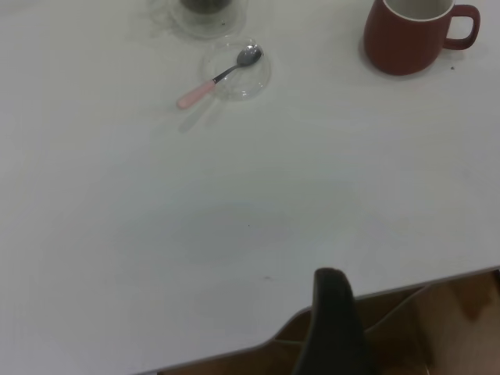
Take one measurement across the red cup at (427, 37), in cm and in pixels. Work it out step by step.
True size ≈ 13.0 cm
Edge pixels: (363, 37), (476, 37)
Size in the image = 476 − 363 = 113 px
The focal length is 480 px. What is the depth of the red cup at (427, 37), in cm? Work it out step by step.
Depth = focal length × true size ÷ size in the image = 480 × 13.0 ÷ 113 = 55.2 cm
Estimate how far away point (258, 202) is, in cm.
51.5
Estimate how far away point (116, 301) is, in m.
0.47
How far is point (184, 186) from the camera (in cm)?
52.5
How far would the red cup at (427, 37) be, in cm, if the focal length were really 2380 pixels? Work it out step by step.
Depth = focal length × true size ÷ size in the image = 2380 × 13.0 ÷ 113 = 273.8 cm
